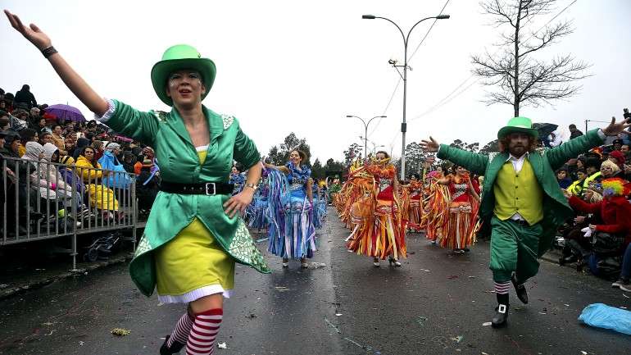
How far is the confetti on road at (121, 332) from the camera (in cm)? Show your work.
Edges: (110, 332), (130, 332)
True size: about 17.4 cm
Size in the image = 130 - 110 = 20 px
Focal length: about 500 px
Depth = focal length * true size / size in the image = 500 * 17.4 / 20 = 435.0 cm
